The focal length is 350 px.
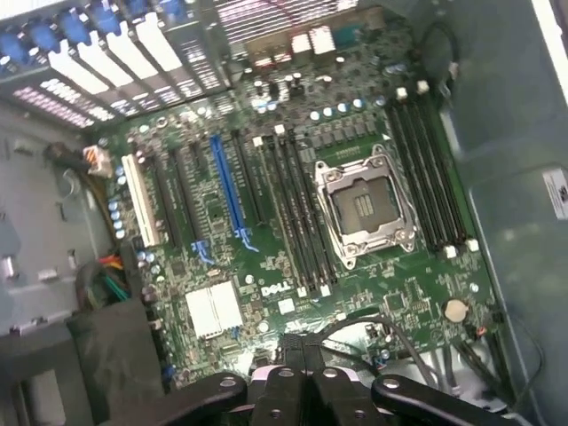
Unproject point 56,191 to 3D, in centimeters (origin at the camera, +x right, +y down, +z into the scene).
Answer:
(-18.0, -2.1, 27.5)

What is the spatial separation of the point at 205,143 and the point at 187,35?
0.363 feet

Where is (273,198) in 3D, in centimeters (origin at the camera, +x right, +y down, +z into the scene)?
(-0.9, -1.7, 32.6)

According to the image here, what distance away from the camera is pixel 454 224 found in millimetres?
319

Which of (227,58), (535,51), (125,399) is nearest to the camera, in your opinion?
(535,51)

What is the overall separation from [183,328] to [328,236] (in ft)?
0.53

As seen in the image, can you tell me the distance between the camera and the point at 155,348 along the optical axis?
1.040 ft

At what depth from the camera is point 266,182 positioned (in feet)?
1.07

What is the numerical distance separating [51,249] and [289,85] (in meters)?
0.24

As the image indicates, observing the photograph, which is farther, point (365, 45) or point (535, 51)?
point (365, 45)

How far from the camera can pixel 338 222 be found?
319mm

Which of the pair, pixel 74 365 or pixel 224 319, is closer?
pixel 74 365

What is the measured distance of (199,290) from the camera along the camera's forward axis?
0.32 meters

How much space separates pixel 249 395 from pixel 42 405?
17.4 centimetres

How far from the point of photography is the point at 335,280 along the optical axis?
1.022ft

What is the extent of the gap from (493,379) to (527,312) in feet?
0.29

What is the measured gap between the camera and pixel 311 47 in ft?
1.00

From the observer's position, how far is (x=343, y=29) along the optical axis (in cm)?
31.8

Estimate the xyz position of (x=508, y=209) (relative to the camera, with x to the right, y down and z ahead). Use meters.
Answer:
(0.173, -0.006, 0.265)

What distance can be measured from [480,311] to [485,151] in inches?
5.76

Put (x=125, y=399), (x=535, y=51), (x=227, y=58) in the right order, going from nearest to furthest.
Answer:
1. (x=535, y=51)
2. (x=125, y=399)
3. (x=227, y=58)

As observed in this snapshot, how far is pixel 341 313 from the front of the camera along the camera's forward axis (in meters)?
0.32

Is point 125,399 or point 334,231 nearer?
point 125,399
